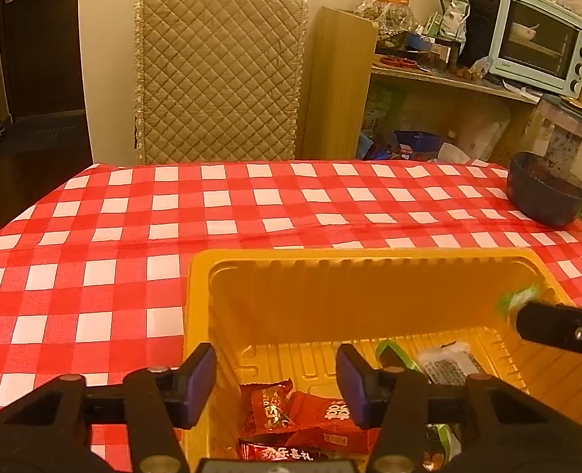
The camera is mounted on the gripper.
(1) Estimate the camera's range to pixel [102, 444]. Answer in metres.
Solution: 0.194 metres.
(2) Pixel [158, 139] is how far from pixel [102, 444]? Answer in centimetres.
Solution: Somewhere around 91.1 centimetres.
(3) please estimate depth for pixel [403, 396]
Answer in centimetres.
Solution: 8.5 centimetres from the camera.
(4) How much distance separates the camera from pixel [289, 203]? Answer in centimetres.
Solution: It's 42.8 centimetres away.
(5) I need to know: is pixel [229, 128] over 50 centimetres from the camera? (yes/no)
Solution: yes
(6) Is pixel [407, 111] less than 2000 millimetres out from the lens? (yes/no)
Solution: yes
